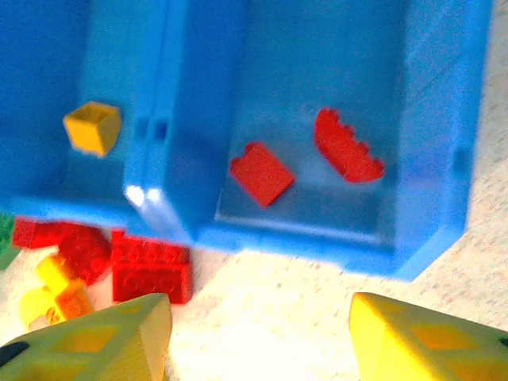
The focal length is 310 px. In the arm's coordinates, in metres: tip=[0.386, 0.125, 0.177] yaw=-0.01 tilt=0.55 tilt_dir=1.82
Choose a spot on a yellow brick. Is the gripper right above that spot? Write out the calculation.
Yellow brick: at (92, 125)
Where the gripper would land: (284, 258)
Offset right in the picture ≈ -0.157 m
Offset up in the picture ≈ 0.102 m
Picture right, in the arm's axes = (cos(yaw), sin(yaw)) = (cos(-0.01), sin(-0.01)) = (1.000, -0.010)
Picture up, in the arm's axes = (-sin(yaw), cos(yaw)) = (0.010, 1.000)
Move = offset right × picture right + offset up × picture up = -0.157 × (1.000, -0.010) + 0.102 × (0.010, 1.000) = (-0.156, 0.104) m
Goal = tip + move = (0.386, 0.125) + (-0.156, 0.104) = (0.230, 0.229) m
Distance to move = √((-0.156)² + 0.104²) = 0.187 m
Lined up (within 0.02 m)? 0.187 ≥ 0.02, so no
